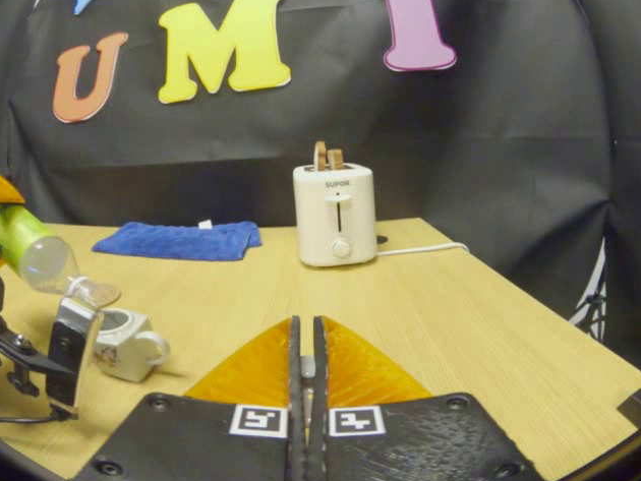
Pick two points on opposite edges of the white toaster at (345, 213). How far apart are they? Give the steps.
Physical size ~ 12.3 cm
Edges: (297, 216), (375, 212)
Apparent size = sqrt((375 - 297)**2 + (216 - 212)**2) = 78 px
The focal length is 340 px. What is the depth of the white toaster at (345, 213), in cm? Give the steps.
Distance from the camera = focal length * physical size / apparent size = 340 * 12.3 / 78 = 53.6 cm
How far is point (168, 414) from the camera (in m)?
0.063
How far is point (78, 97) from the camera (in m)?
0.877
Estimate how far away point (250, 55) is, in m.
0.750
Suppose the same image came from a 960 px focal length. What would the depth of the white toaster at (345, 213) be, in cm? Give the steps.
Distance from the camera = focal length * physical size / apparent size = 960 * 12.3 / 78 = 151.4 cm
